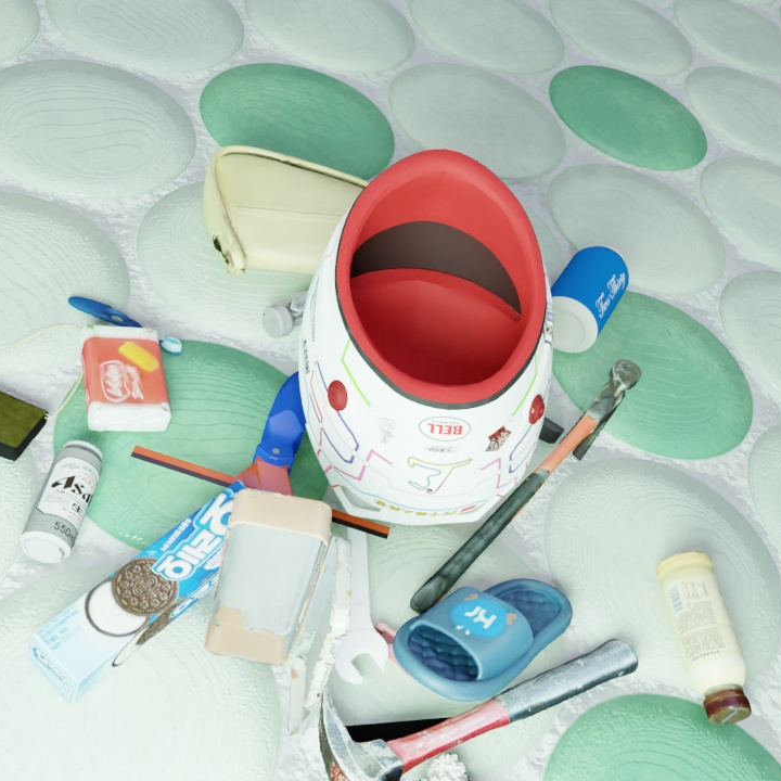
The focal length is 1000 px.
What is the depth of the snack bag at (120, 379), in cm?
97.8
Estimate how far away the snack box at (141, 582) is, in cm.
84.0
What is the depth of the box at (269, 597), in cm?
76.2
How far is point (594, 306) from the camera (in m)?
1.181
